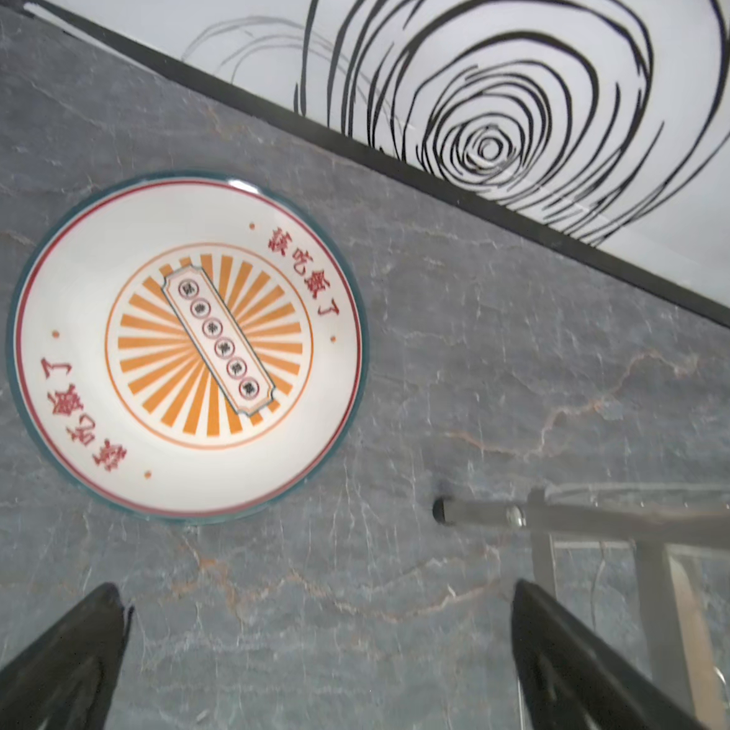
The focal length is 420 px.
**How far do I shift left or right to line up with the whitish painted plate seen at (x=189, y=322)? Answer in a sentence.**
With respect to the gripper tips, the lateral displacement of the whitish painted plate seen at (x=189, y=322) is 3.1 in to the left.

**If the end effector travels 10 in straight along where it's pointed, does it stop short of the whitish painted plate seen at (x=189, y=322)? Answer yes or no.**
No.

